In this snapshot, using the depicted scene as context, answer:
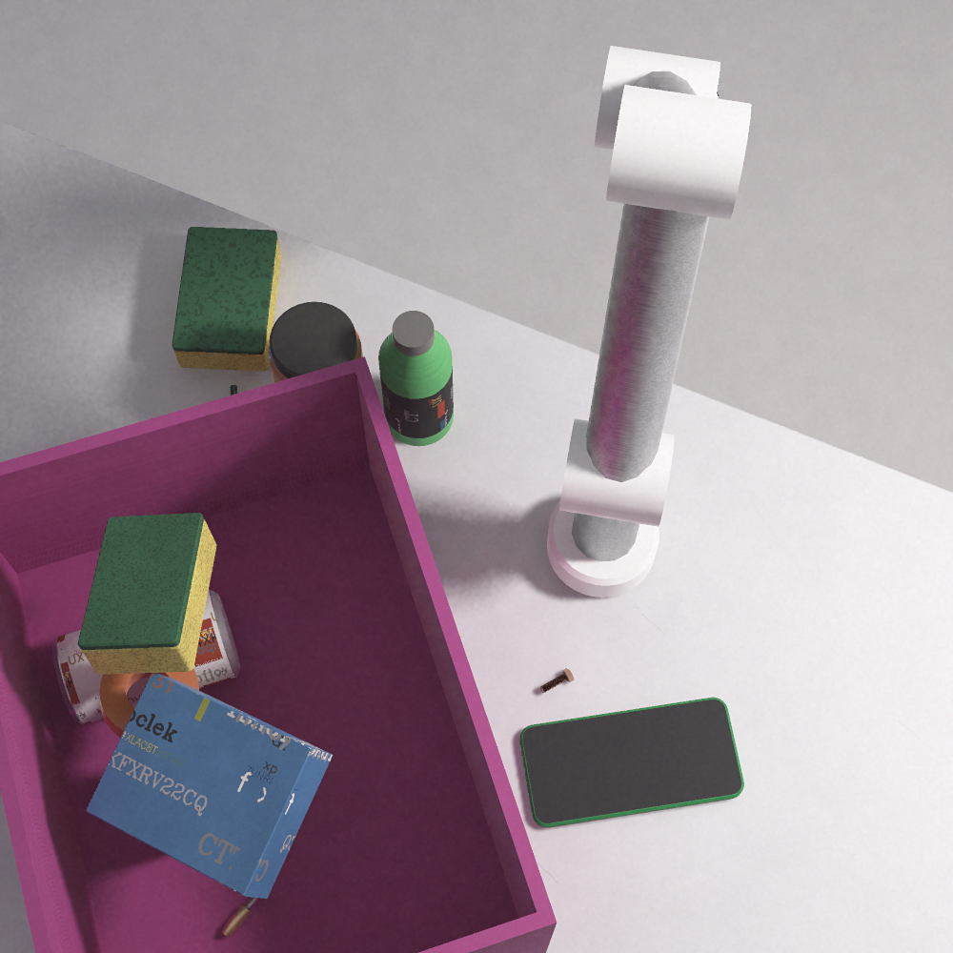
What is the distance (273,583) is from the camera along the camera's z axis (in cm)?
121.5

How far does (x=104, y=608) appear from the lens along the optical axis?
3.391 ft

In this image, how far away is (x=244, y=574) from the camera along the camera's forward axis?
121.7 centimetres

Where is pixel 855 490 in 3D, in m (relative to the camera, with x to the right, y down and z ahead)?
(0.296, 0.011, 1.249)

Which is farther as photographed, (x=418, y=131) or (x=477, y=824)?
(x=418, y=131)

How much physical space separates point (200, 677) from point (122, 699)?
76 millimetres

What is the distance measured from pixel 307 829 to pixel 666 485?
359 millimetres

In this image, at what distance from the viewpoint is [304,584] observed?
1.214 m

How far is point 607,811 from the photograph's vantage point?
1142 mm

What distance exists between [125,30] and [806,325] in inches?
41.54

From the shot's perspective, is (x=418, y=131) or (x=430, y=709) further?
(x=418, y=131)

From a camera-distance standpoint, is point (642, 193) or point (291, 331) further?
point (291, 331)

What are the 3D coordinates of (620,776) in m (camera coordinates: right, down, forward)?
(0.104, 0.216, 1.152)

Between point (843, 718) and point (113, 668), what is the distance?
1.734ft

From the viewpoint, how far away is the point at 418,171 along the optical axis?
2201mm

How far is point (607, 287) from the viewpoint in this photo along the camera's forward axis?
6.988 feet

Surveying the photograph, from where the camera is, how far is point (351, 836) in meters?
1.140
